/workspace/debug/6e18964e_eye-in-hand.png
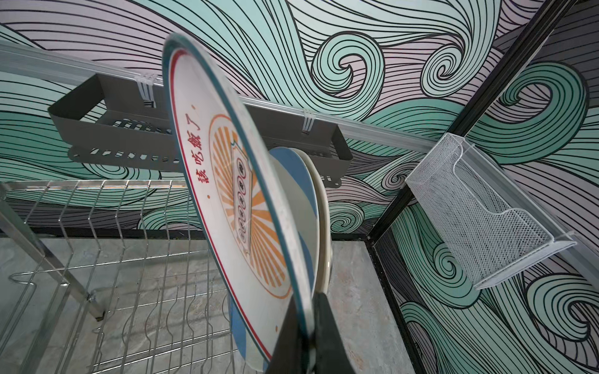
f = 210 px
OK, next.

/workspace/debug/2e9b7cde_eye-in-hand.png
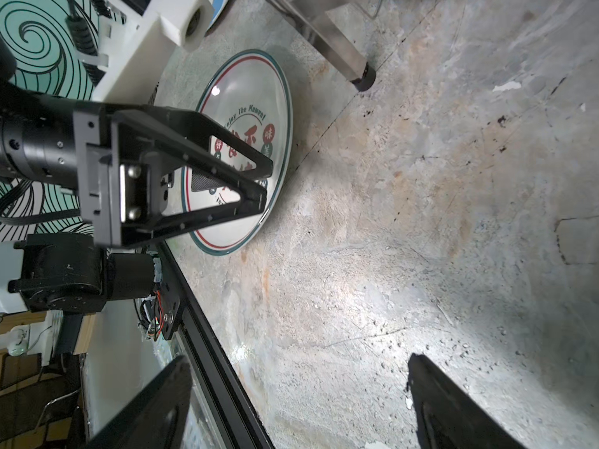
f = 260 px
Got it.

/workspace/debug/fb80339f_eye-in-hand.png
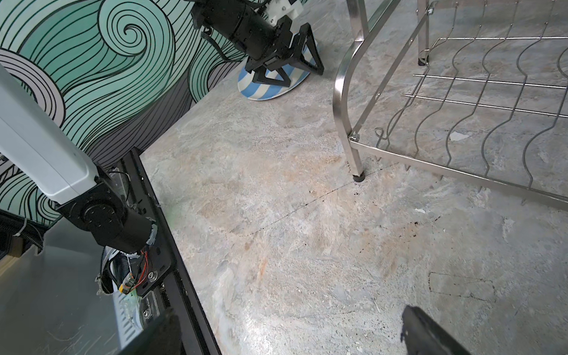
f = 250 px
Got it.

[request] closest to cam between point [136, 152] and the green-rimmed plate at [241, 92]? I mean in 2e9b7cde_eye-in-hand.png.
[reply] Point [136, 152] is the nearer one.
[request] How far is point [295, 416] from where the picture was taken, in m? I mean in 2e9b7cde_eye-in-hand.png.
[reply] Roughly 0.208 metres from the viewpoint.
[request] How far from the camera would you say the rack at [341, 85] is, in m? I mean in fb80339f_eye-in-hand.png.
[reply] About 0.256 metres from the camera.
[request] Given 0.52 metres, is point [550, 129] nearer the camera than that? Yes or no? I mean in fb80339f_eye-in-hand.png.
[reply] yes
